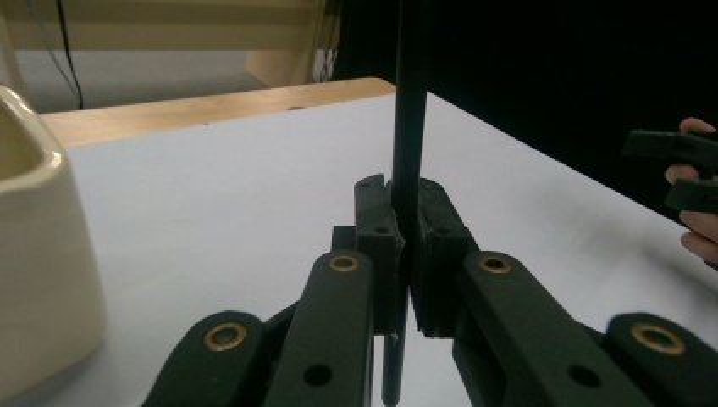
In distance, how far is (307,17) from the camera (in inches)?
70.13

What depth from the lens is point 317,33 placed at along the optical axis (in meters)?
1.831

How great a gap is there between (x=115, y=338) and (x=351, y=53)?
149.2 centimetres

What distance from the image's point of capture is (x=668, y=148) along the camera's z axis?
0.345 meters

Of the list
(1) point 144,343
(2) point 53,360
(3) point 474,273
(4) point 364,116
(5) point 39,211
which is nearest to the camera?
(3) point 474,273

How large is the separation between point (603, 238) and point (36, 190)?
1.515 feet

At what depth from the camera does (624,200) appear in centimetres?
47.7

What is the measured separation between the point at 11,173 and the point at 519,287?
0.214 metres

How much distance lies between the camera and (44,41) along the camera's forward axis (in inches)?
46.05

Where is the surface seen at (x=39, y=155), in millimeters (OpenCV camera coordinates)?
(-114, -17, 130)

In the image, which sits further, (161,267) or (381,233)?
(161,267)

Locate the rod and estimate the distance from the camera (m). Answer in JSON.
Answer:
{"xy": [410, 128], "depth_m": 0.082}

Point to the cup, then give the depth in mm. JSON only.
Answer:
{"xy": [43, 255], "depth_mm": 129}

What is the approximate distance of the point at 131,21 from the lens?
51.13 inches

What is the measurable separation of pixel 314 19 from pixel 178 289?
6.073 ft

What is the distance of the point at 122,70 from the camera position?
194.8cm

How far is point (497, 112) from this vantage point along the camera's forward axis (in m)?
1.150

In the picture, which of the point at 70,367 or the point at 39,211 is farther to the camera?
the point at 70,367

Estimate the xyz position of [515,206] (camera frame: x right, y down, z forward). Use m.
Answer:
(0.172, 0.003, 0.404)
